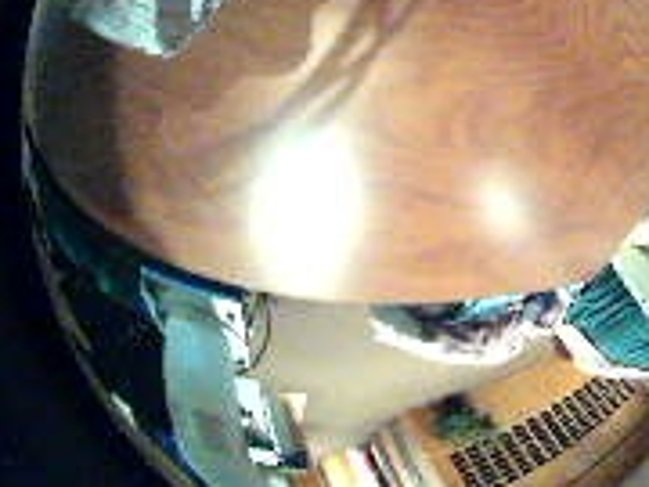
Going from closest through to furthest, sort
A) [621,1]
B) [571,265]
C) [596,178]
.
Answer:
[621,1], [596,178], [571,265]

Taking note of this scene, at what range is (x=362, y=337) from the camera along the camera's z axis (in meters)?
2.115

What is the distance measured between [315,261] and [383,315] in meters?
0.505

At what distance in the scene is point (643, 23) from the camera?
4.4 centimetres

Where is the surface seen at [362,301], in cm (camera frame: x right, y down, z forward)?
(2.8, 4.6, 24.2)

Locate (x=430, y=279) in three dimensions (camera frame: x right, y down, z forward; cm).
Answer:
(8.2, 3.3, 22.7)

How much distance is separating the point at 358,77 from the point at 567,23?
4.71 inches

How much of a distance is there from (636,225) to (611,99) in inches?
10.99

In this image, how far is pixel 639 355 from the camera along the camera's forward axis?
1.553 feet

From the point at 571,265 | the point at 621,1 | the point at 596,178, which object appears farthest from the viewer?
the point at 571,265

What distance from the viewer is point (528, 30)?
0.078m

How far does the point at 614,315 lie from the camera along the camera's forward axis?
0.515 m

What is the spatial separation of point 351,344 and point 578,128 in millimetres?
2235

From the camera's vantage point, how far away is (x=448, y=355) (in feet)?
1.989

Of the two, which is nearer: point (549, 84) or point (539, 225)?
point (549, 84)

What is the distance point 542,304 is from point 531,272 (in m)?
0.472

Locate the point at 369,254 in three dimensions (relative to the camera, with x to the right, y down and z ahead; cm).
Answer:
(3.0, 0.7, 19.9)

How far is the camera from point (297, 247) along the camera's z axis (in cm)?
19.2

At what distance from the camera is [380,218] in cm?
17.4

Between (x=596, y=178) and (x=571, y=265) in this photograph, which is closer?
(x=596, y=178)

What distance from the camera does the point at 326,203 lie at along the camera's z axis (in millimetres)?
166

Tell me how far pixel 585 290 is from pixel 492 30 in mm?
843

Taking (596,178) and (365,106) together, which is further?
(596,178)
